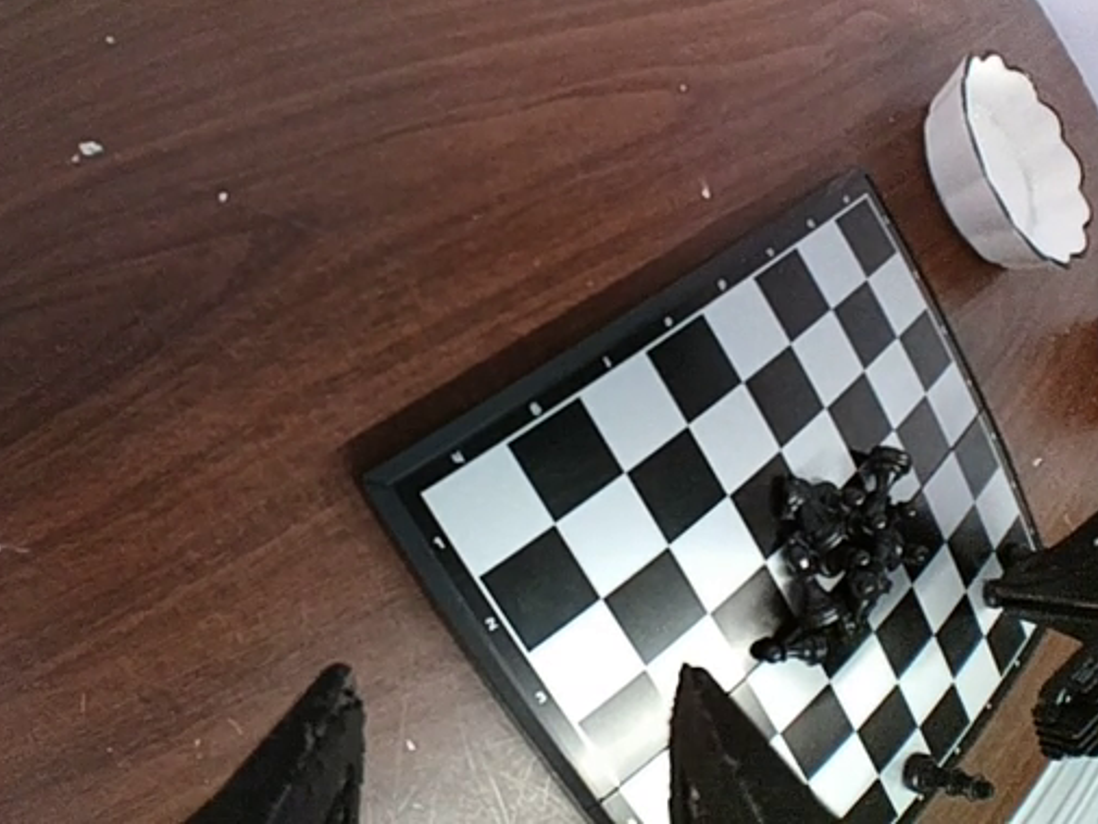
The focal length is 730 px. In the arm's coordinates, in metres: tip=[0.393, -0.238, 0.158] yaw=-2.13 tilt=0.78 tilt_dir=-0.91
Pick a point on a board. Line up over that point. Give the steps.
Board: pixel (585, 525)
Where the gripper would land: (377, 607)
Error right in the picture: about 0.068 m
Error up in the picture: about 0.029 m
Picture right, in the arm's axes = (cos(yaw), sin(yaw)) = (cos(-2.13), sin(-2.13)) = (-0.531, -0.848)
Picture up, in the arm's axes = (-sin(yaw), cos(yaw)) = (0.848, -0.531)
Move = error right * picture right + error up * picture up = 0.068 * (-0.531, -0.848) + 0.029 * (0.848, -0.531) = (-0.012, -0.073) m
New position = tip + move = (0.393, -0.238) + (-0.012, -0.073) = (0.381, -0.311) m
Distance to move = sqrt((-0.012)^2 + (-0.073)^2) = 0.074 m
Lined up before moving (within 0.02 m)? 0.074 >= 0.02, so no
